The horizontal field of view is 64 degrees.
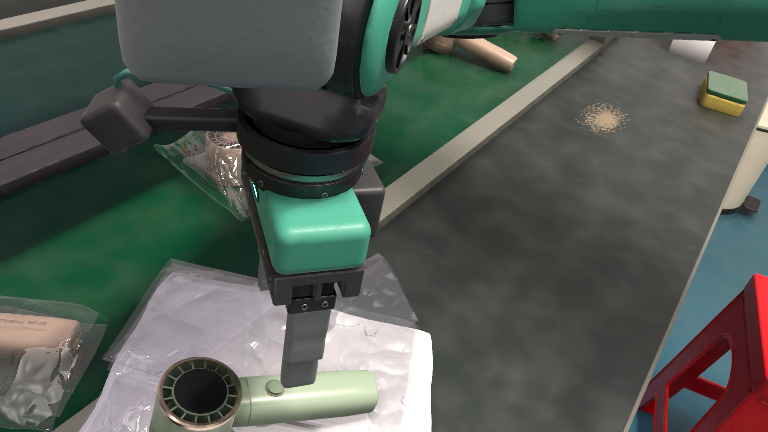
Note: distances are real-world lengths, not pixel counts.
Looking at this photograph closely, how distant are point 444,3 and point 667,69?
928 millimetres

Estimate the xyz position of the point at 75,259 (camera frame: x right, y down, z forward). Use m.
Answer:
(-0.278, 0.039, 0.559)

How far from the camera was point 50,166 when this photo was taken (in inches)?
25.25

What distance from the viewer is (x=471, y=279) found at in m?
0.620

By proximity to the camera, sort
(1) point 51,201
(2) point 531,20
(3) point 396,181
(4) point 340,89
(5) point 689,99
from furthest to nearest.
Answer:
1. (5) point 689,99
2. (3) point 396,181
3. (1) point 51,201
4. (2) point 531,20
5. (4) point 340,89

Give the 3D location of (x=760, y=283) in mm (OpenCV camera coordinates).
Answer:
(708, 127, 1167)

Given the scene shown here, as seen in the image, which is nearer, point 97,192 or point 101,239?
point 101,239

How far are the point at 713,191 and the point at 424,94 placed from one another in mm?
417

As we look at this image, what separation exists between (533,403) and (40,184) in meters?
0.521

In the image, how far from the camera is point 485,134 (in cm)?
82.9

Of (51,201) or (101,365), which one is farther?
(51,201)

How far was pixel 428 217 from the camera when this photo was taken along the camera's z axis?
0.688 m

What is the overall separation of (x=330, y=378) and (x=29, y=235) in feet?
1.083

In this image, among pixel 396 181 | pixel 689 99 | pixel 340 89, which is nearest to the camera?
pixel 340 89

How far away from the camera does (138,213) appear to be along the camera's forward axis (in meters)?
0.619

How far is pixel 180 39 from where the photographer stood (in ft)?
0.186

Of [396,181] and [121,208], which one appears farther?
[396,181]

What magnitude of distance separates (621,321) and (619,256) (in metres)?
0.103

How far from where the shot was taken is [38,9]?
0.941 meters

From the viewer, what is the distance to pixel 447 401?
0.502 meters

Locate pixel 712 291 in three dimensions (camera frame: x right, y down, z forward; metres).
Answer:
(0.984, 0.226, 1.860)

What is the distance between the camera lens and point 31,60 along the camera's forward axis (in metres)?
0.820

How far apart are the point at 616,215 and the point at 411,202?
0.833ft
